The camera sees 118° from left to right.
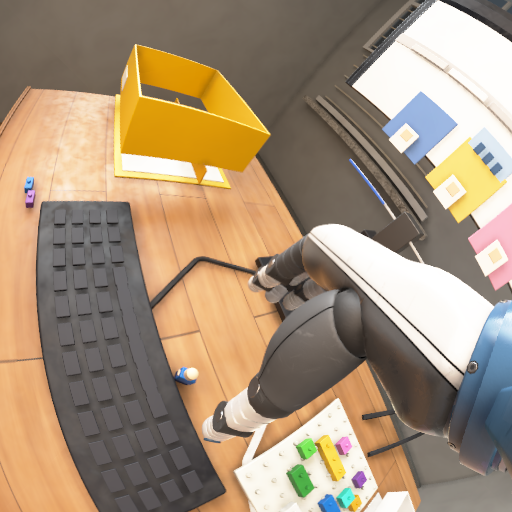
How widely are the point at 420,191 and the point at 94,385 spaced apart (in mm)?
1830

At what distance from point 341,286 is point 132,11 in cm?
197.4

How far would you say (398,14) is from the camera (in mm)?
1103

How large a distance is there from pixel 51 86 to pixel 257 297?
80.04 inches

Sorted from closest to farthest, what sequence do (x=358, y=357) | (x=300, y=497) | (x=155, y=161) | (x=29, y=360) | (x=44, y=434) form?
(x=358, y=357) < (x=44, y=434) < (x=29, y=360) < (x=300, y=497) < (x=155, y=161)

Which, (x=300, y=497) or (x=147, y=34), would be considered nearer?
(x=300, y=497)

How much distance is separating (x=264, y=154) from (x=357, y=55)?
4.570ft

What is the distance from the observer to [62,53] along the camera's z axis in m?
0.90

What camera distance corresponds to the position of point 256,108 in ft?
6.90

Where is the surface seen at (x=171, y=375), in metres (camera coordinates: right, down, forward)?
(-0.127, 0.179, 0.329)

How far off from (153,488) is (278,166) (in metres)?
2.46

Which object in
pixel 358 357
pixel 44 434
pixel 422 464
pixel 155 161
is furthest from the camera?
pixel 422 464

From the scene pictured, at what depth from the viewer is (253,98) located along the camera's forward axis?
198.5cm

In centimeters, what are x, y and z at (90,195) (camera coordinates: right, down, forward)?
(-34.8, -12.7, 43.2)

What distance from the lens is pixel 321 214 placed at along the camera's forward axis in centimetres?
199.9

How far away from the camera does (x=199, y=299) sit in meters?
0.46

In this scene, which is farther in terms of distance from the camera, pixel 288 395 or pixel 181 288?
pixel 181 288

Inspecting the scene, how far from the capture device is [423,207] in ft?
4.49

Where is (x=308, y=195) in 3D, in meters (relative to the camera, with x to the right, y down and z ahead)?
(0.456, -0.526, 2.086)

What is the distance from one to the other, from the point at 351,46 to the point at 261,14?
87.2 cm

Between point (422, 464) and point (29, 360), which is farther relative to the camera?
point (422, 464)

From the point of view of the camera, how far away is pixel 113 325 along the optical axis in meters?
0.32

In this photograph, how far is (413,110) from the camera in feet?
1.12
